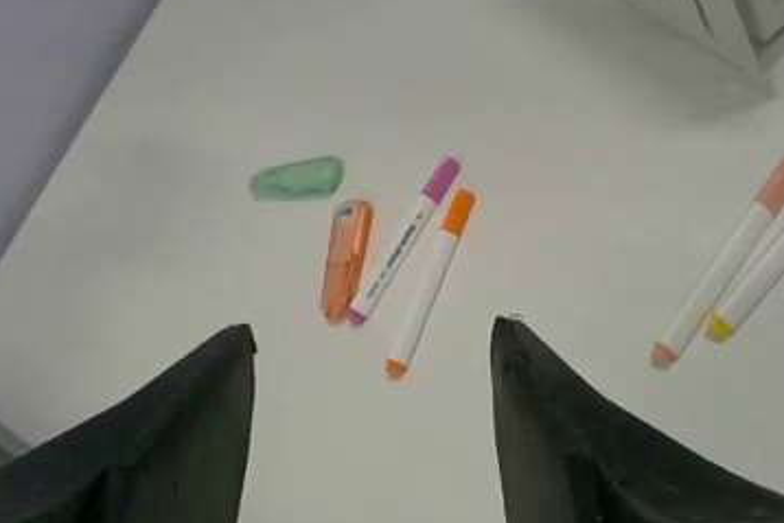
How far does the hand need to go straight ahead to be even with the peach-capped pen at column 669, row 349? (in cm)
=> 14.0cm forward.
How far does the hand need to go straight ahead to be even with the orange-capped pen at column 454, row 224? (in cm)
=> 26.0cm forward.
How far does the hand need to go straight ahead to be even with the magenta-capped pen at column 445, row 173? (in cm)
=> 30.2cm forward.
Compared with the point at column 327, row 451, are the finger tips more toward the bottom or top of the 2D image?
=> The finger tips are closer to the top edge than the point at column 327, row 451.
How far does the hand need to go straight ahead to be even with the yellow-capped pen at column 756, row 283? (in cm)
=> 15.7cm forward.
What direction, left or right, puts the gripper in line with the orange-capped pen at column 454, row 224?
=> right
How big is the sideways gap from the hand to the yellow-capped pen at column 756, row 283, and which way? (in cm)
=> Should be 17.2cm to the right.
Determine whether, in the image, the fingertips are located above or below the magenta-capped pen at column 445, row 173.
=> The fingertips appear below the magenta-capped pen at column 445, row 173 in the image.
